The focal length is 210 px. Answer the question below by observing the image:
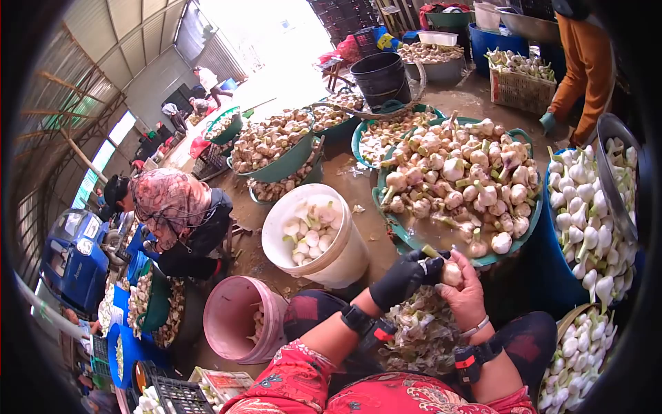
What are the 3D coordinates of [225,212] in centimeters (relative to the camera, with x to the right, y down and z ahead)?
(-60.6, 7.4, 112.8)

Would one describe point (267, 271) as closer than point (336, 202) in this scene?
No

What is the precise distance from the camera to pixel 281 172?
1105 mm

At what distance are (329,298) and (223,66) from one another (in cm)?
977.8

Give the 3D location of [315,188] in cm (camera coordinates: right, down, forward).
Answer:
(-4.9, -3.8, 74.1)

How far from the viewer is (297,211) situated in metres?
0.82

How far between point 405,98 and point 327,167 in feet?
2.22

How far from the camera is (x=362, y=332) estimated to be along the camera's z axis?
29.2 centimetres

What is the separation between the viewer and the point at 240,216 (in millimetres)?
1434

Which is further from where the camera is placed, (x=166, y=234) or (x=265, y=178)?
(x=265, y=178)

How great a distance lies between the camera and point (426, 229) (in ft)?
1.66

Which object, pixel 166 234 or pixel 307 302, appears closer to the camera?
pixel 307 302

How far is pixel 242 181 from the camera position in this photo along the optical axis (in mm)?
1702

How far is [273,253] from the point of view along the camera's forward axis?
0.69 meters

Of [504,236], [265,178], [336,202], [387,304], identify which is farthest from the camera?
[265,178]

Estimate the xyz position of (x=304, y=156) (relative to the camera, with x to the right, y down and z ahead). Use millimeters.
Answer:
(-134, -227, 1107)

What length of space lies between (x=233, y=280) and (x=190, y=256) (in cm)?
53.9

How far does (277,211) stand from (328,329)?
53.3cm

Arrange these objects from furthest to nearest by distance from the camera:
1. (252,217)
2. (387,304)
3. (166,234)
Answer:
(252,217), (166,234), (387,304)

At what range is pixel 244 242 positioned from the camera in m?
1.28

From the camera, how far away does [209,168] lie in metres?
2.12

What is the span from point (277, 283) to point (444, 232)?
0.84 metres

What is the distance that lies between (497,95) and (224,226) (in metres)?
1.99
